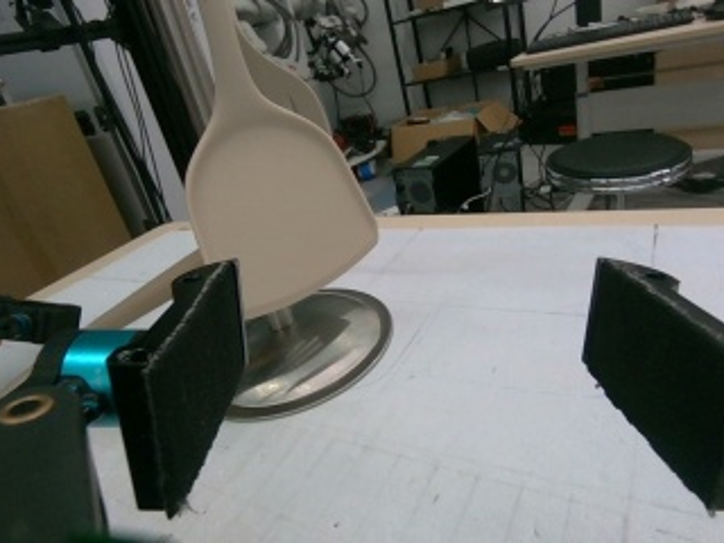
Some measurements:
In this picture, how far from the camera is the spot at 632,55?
The spot at 632,55 lies at roughly 226.0 cm from the camera.

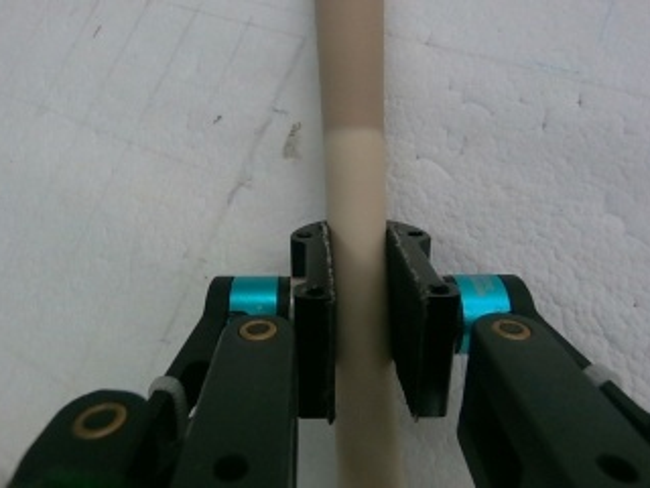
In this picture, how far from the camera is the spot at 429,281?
The spot at 429,281 lies at roughly 7.5 cm from the camera.

